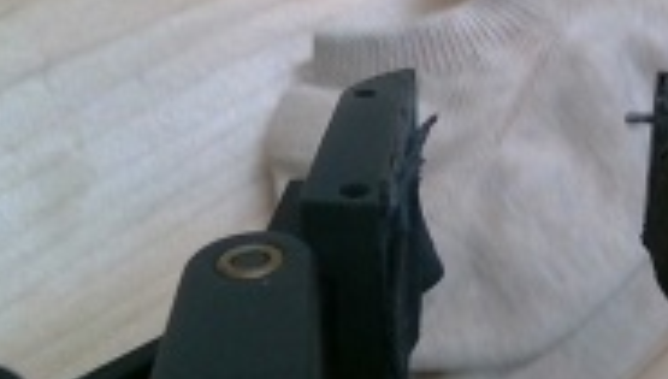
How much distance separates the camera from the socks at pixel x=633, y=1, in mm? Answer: About 174 millimeters
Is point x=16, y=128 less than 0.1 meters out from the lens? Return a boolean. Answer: False
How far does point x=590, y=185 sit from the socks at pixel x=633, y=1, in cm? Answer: About 4.8 centimeters
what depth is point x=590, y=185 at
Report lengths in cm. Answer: About 16.2 centimeters
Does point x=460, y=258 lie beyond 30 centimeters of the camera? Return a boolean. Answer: False
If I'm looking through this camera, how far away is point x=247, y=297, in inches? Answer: About 2.8 inches
